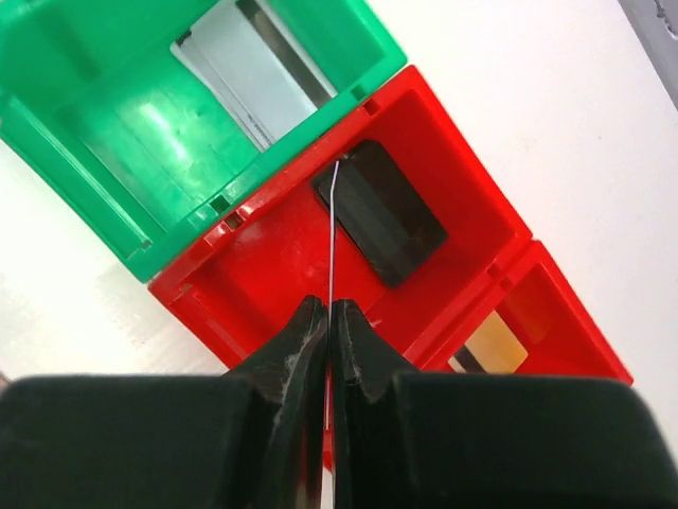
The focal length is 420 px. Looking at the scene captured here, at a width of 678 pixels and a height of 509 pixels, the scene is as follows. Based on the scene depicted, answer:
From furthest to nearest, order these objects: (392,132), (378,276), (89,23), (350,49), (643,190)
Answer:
(643,190) → (378,276) → (392,132) → (350,49) → (89,23)

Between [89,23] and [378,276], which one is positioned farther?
[378,276]

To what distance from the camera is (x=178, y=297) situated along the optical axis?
215 mm

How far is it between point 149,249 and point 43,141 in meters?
0.071

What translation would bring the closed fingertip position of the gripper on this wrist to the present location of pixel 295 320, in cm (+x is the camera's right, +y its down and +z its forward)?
(-0.9, 0.0, -3.7)

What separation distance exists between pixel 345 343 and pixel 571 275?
318 millimetres

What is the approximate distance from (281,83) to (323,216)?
0.089 metres

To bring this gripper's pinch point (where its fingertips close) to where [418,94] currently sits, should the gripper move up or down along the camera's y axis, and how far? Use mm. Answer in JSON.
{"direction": "up", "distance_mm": 99}

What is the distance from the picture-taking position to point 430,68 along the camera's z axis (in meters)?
0.305

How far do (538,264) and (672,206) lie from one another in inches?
9.71

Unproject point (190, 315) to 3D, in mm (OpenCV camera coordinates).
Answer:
(-77, 34, 217)

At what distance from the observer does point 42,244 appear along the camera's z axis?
236 mm

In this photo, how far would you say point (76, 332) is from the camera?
9.55 inches

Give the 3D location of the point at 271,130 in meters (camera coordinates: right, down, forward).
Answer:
(-0.041, -0.076, 0.261)

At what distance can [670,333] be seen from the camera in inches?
15.11

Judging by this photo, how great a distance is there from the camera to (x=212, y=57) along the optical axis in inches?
9.93

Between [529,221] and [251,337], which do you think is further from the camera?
[529,221]

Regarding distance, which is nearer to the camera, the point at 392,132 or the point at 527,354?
the point at 392,132

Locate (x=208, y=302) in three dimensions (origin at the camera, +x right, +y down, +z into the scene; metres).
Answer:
(-0.068, 0.027, 0.220)

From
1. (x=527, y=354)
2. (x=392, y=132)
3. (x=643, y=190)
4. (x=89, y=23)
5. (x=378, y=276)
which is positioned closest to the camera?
(x=89, y=23)

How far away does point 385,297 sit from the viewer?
28.6cm

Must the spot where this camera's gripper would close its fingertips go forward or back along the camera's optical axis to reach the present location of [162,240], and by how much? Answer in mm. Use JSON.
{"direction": "forward", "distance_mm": 54}

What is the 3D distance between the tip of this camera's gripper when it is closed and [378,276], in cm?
13.8

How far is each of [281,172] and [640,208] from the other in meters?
0.345

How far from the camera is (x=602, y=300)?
14.10 inches

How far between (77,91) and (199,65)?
6.9 cm

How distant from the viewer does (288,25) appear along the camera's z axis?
0.843ft
